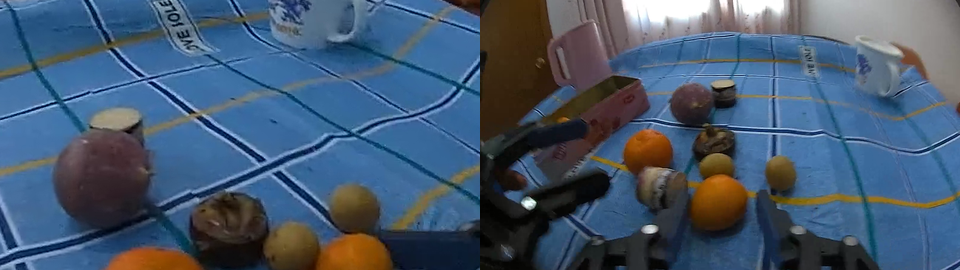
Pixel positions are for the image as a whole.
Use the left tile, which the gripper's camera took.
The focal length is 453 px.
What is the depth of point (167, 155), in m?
0.282
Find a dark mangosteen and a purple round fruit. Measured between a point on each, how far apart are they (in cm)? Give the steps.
Dark mangosteen: pixel (229, 228), depth: about 20.3 cm
Purple round fruit: pixel (103, 178), depth: about 20.9 cm
Difference across the image: about 6.2 cm
Depth difference = 20.9 - 20.3 = 0.6 cm
Straight-line distance = sqrt(difference across the image^2 + depth difference^2) = sqrt(6.2^2 + 0.6^2) = 6.2 cm
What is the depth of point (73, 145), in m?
0.215
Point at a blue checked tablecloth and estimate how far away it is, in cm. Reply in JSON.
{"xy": [340, 134], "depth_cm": 29.5}
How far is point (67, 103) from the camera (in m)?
0.347
